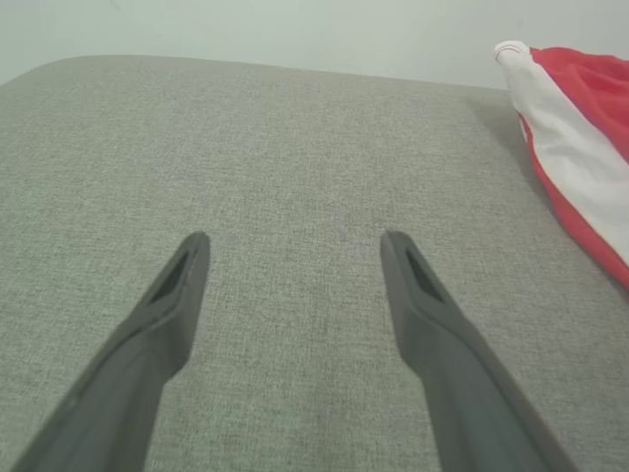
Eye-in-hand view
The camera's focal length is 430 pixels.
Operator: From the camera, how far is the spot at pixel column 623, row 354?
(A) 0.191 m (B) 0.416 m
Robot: A
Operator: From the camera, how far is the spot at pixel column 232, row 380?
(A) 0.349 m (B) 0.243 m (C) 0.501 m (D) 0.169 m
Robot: D
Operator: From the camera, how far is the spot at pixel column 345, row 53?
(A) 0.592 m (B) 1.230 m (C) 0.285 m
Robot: A
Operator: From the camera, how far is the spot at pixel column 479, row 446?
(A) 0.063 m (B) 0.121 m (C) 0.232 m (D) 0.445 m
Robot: A
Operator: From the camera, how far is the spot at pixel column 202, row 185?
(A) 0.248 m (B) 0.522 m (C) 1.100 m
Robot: A
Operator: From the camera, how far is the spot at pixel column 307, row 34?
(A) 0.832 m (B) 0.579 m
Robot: B
